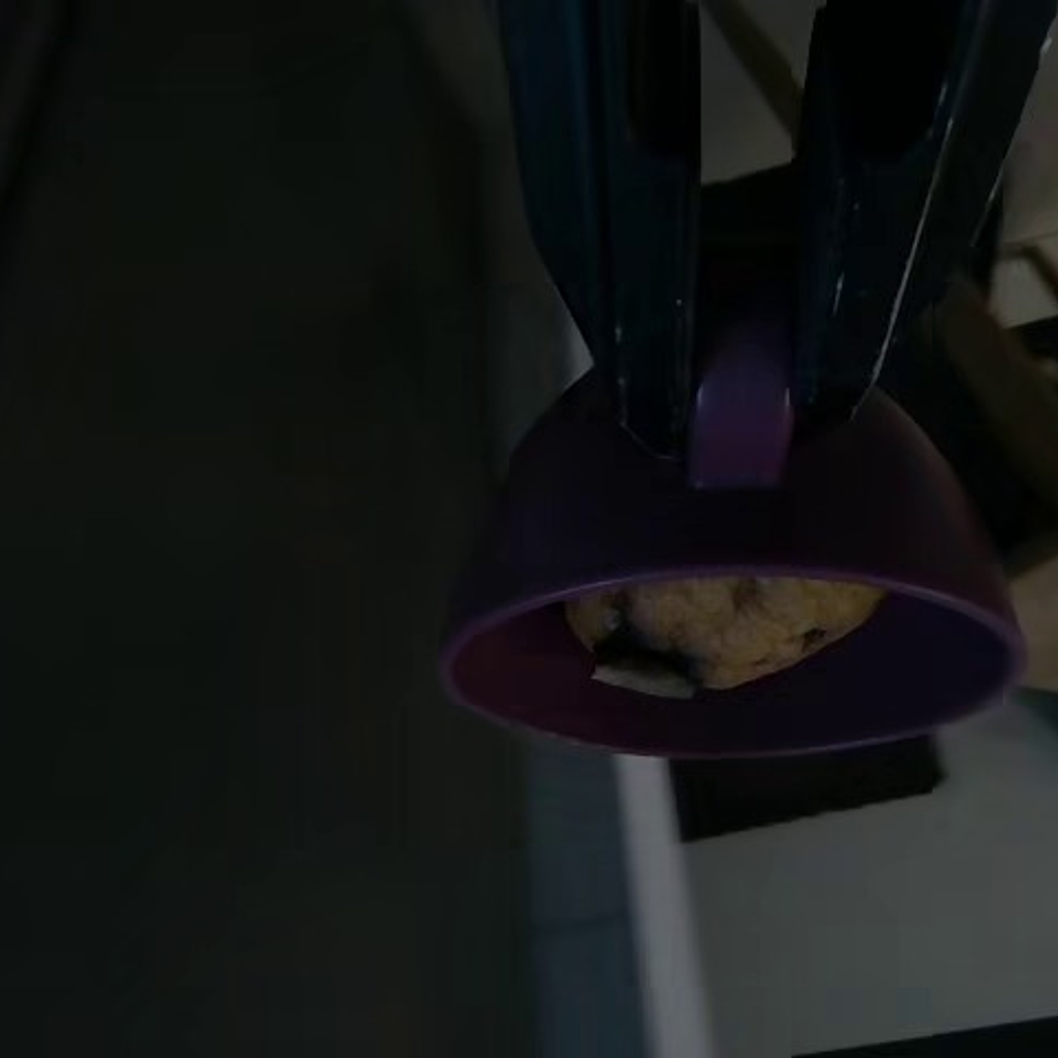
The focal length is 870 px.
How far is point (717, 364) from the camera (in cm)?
8.5
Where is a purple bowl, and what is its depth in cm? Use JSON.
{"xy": [638, 508], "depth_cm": 9.8}
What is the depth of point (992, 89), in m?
0.063
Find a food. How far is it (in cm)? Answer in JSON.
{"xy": [662, 638], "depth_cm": 15.7}
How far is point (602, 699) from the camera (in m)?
0.178
